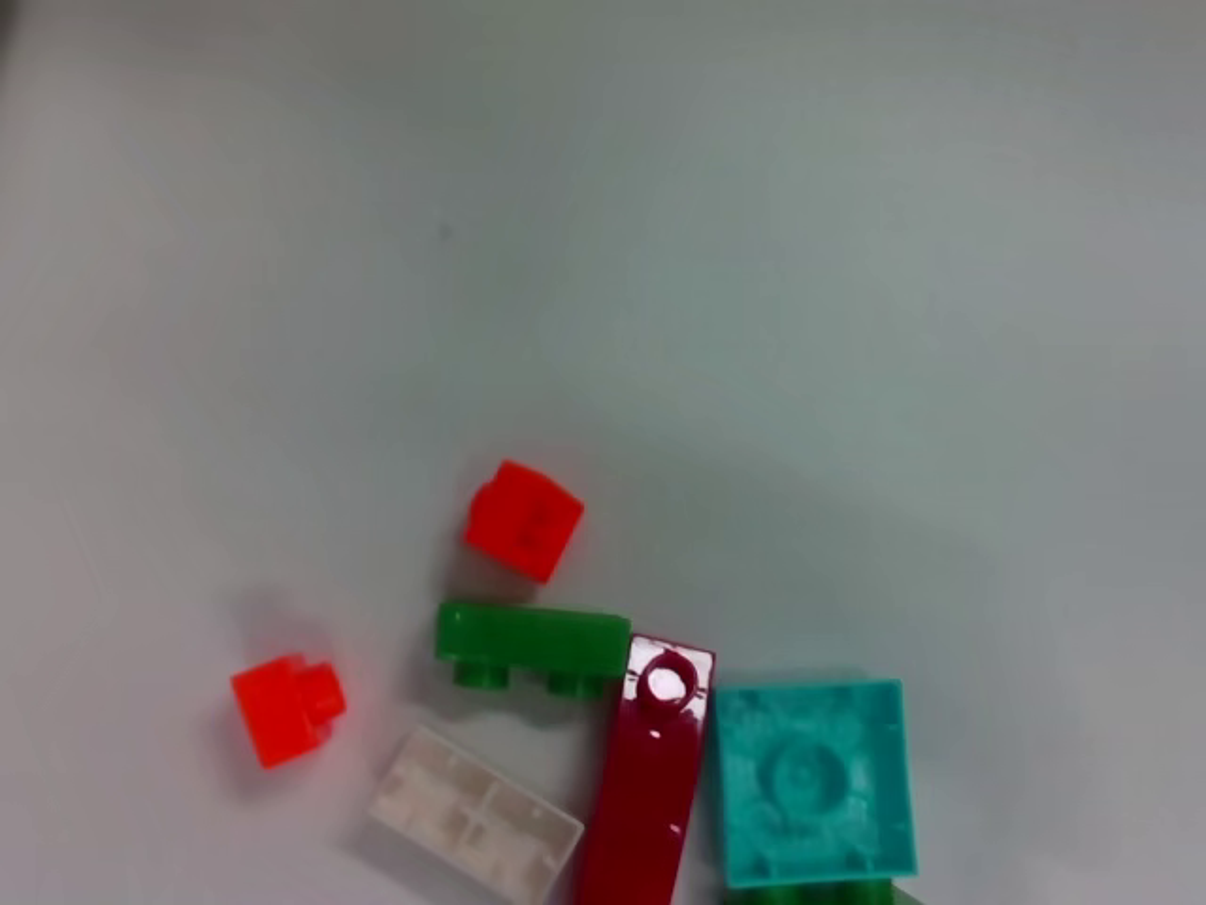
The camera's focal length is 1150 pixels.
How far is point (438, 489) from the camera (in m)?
0.20
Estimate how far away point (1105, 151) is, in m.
0.22
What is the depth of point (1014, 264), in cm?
21.6
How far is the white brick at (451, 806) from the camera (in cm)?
19.8
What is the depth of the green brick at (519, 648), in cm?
18.6
